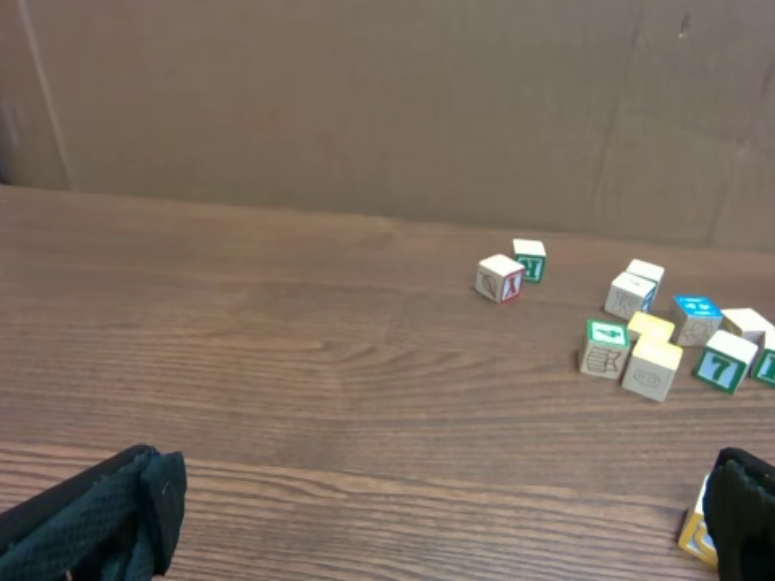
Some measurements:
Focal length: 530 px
Q1. What lateral correction lines the TCP up with the white acorn cube at (499, 271)? Round it. Use a full sentence.
A1. Measured left/right from the fingertips, the white acorn cube at (499, 271) sits 7 cm to the right.

Q2. how much further does the gripper need to advance to be level with the white acorn cube at (499, 271)
Round it. Use a full sentence.
A2. For the fingertips to be even with the white acorn cube at (499, 271), the arm must advance 35 cm.

